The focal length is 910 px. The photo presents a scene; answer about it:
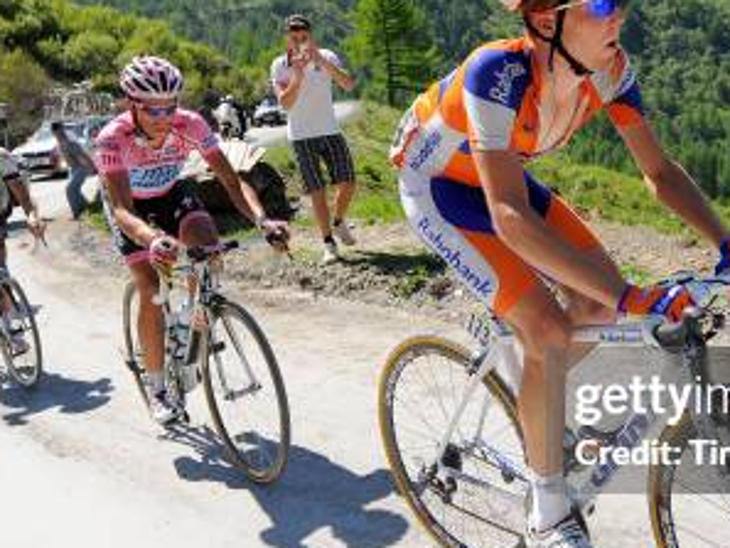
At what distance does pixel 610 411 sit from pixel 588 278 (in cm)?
215

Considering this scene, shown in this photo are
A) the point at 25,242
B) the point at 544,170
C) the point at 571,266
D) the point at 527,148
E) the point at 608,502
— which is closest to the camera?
the point at 571,266

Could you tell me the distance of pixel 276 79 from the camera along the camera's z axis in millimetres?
10782

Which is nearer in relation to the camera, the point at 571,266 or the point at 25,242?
the point at 571,266

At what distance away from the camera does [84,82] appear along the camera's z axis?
165 feet

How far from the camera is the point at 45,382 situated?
28.4ft

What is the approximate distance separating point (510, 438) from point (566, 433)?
1.97 ft

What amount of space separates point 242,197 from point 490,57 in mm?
3003

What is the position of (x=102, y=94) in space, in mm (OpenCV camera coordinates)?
(-12849, -8822, 45206)

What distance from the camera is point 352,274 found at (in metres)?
10.4

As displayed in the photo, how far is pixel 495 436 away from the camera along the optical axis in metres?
4.66

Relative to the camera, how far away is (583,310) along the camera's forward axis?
394cm

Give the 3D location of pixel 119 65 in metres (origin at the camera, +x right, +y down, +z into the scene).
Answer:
(-14.71, -12.58, 55.29)

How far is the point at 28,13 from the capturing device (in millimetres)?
58379

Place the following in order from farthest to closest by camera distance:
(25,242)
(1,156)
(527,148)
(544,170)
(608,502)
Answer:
(544,170)
(25,242)
(1,156)
(608,502)
(527,148)

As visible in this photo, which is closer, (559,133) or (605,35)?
(605,35)

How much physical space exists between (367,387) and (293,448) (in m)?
1.08

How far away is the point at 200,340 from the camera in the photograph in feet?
20.2

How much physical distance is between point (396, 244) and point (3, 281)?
4670 millimetres

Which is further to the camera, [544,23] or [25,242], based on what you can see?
[25,242]

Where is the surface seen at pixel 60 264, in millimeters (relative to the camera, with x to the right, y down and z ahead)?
(-4603, -156, 14065)

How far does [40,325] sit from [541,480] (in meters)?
8.08

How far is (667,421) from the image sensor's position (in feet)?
11.5
